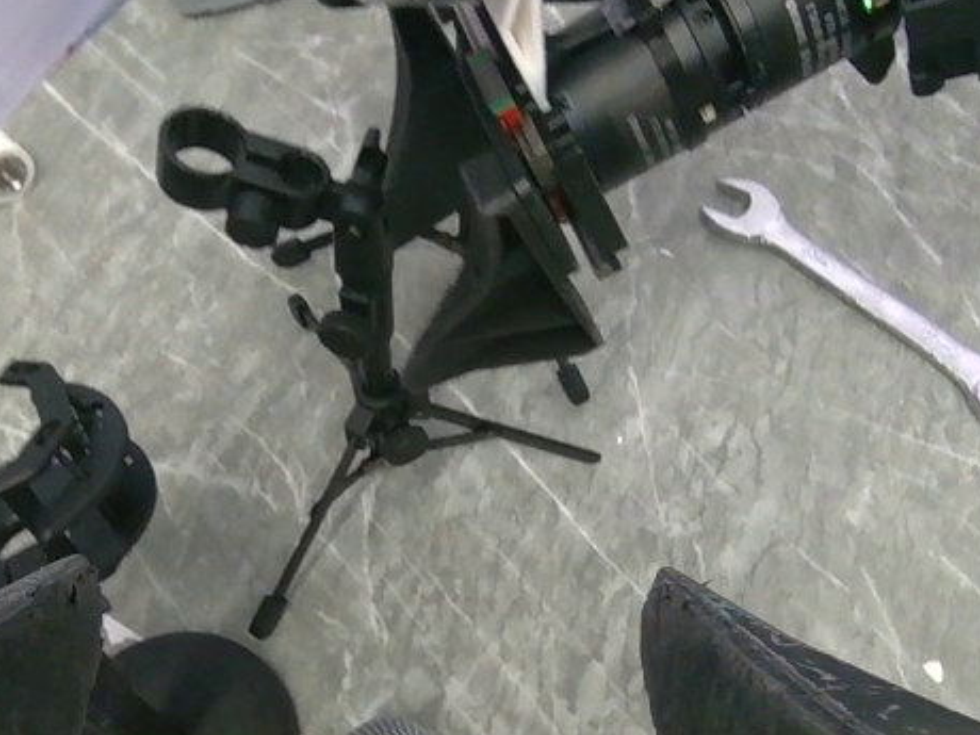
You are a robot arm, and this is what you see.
How far forward, along the gripper's axis, is the shock-mount tripod at (275, 190) from the tips of the jaws? Use inches. Digits only.
Answer:
7.0
Is the gripper currently to the right of the shock-mount tripod at (275, 190), so that it must move left?
Answer:
yes
